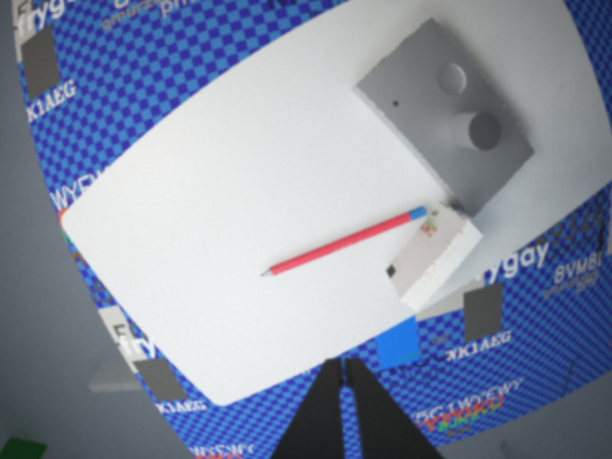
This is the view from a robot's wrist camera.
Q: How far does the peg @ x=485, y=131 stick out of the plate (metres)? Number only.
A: 0.03
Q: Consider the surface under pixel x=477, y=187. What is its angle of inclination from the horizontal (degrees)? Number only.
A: 0
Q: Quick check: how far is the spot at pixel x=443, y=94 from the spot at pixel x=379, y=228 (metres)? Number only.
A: 0.12
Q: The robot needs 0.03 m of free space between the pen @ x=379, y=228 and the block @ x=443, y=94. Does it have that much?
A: nope
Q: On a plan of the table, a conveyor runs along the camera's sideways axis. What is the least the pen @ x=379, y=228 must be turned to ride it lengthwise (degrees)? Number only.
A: 23
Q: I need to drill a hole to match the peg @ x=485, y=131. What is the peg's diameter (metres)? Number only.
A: 0.03
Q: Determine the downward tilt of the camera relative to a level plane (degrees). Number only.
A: 72
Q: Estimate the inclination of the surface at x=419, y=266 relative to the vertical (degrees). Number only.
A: 1
